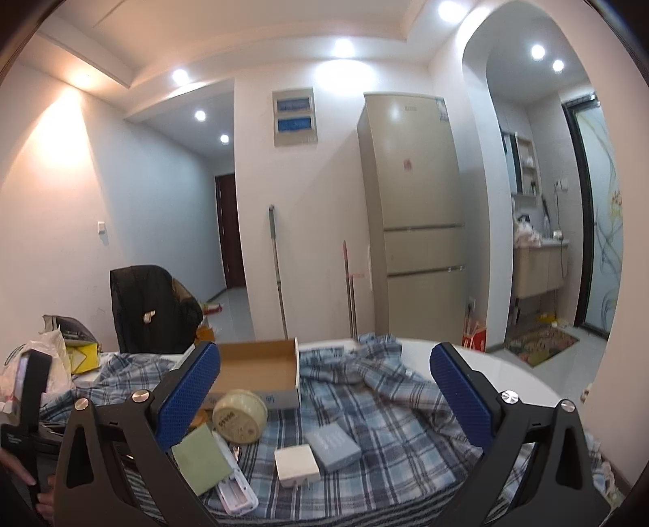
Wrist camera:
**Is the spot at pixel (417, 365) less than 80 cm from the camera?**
yep

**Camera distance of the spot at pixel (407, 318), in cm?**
Approximately 137.5 cm.

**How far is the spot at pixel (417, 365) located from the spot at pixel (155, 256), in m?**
It's about 2.811 m.

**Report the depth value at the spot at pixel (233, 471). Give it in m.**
Roughly 0.198 m from the viewpoint.

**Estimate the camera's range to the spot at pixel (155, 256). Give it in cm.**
Somewhere near 232.1 cm.

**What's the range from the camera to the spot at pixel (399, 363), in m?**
Somewhere near 0.408 m.

